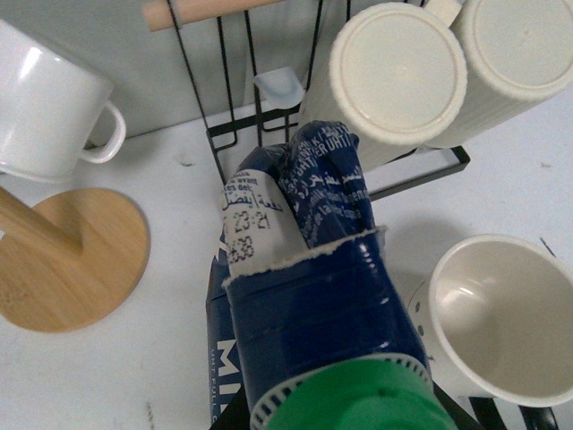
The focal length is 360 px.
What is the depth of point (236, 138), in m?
0.354
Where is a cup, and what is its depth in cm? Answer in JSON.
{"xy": [492, 315], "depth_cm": 27.2}
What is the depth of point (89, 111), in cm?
20.6
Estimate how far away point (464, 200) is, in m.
0.330
